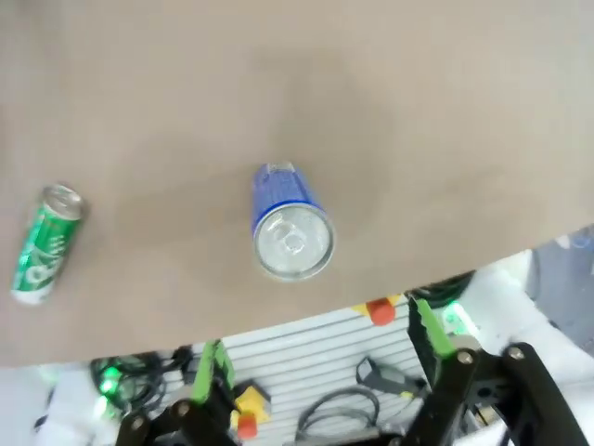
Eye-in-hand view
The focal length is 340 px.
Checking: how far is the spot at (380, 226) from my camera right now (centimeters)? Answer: Depth: 36 centimeters.
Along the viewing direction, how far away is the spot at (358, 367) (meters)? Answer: Close to 0.62 meters.
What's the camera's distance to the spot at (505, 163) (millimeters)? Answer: Around 343 millimeters.
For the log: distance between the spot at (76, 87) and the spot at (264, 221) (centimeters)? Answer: Approximately 24 centimeters.
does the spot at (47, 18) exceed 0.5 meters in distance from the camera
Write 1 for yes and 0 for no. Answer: 0
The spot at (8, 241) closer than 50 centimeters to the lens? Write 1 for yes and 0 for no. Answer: 1
